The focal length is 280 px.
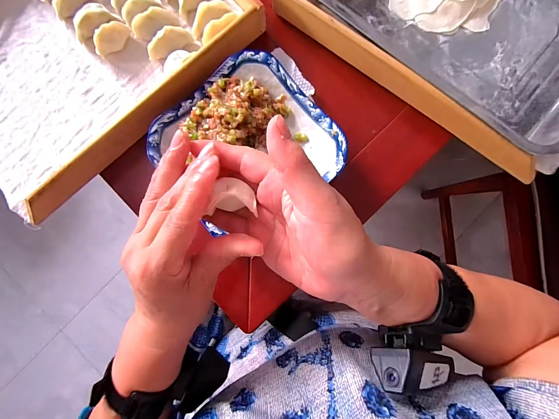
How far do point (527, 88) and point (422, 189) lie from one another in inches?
28.36

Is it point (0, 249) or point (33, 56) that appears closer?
point (33, 56)

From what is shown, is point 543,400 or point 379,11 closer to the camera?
point 543,400

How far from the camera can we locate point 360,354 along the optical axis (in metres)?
0.237

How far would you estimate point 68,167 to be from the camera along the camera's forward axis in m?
0.315

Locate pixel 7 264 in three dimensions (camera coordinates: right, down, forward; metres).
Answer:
(-1.196, 0.241, 1.227)

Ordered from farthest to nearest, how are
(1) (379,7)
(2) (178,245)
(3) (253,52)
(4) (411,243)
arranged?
1. (4) (411,243)
2. (1) (379,7)
3. (3) (253,52)
4. (2) (178,245)

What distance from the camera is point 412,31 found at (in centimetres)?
34.9

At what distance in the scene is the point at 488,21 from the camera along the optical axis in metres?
0.346

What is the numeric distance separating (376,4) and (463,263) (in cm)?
99.8

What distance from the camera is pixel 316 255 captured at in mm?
173

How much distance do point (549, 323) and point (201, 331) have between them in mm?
413

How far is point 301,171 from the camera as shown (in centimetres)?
16.2

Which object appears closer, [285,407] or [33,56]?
[285,407]

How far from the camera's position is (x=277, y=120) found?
0.529 ft

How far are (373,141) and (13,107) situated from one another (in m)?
0.463

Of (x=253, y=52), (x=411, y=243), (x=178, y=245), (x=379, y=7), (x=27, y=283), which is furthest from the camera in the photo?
(x=27, y=283)

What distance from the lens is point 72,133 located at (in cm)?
35.9

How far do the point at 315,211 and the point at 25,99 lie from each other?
1.395 feet

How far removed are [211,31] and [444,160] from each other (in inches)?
35.29

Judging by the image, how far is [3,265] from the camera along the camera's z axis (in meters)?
1.236

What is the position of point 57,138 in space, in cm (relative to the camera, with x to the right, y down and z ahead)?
(-28.6, -9.1, 36.0)

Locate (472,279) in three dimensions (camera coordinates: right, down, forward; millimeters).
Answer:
(150, 54, 217)
